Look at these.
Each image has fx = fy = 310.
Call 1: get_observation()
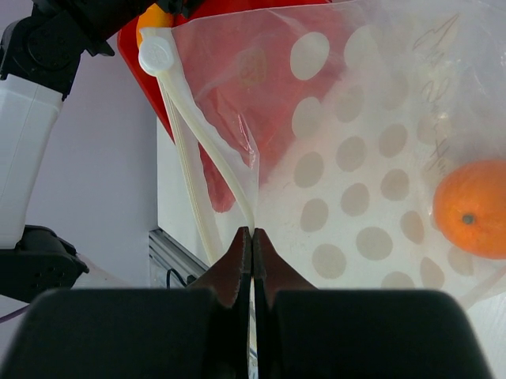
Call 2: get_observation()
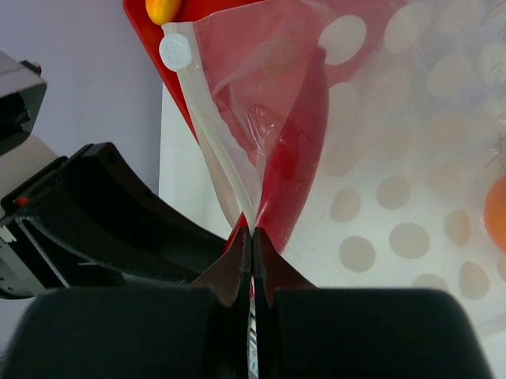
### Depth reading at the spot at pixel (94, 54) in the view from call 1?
approx. 0.337 m

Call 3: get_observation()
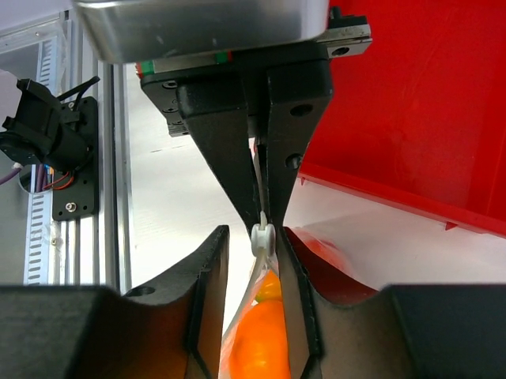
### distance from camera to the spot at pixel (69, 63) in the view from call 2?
approx. 0.551 m

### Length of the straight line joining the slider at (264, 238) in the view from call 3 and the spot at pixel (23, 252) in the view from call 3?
approx. 0.462 m

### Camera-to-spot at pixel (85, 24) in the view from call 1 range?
approx. 0.320 m

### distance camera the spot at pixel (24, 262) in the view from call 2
approx. 0.152 m

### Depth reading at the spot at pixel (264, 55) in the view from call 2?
approx. 0.200 m

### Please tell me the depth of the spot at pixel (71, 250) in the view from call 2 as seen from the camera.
approx. 0.146 m

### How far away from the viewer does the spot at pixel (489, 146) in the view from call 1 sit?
approx. 0.258 m

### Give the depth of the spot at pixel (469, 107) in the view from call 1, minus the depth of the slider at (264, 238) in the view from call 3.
0.106 m

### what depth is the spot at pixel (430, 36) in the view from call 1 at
approx. 0.264 m

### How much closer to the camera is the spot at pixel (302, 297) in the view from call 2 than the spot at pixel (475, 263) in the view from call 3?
0.313 m

